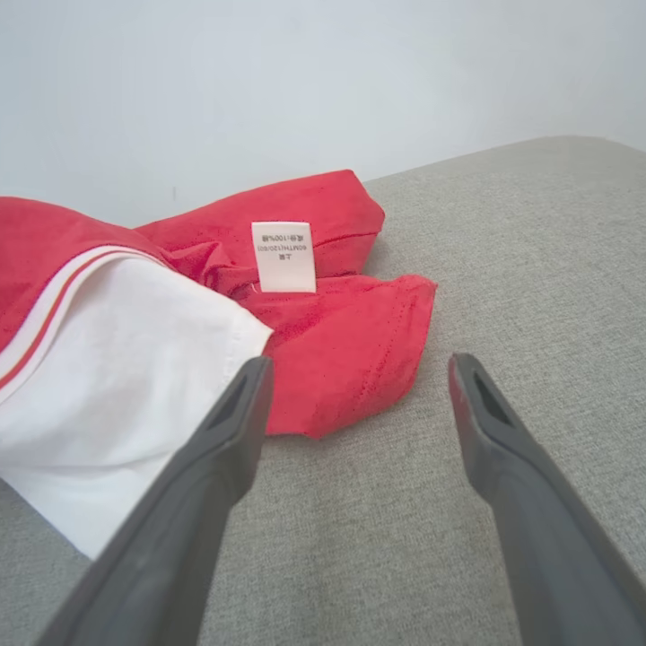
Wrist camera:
Input: What's the grasp width for the small white sewn-in label?
a: 13 mm
b: 58 mm
c: 6 mm
d: 27 mm
Output: d
Input: How far does the camera sit from the small white sewn-in label?
a: 368 mm
b: 118 mm
c: 208 mm
Output: c
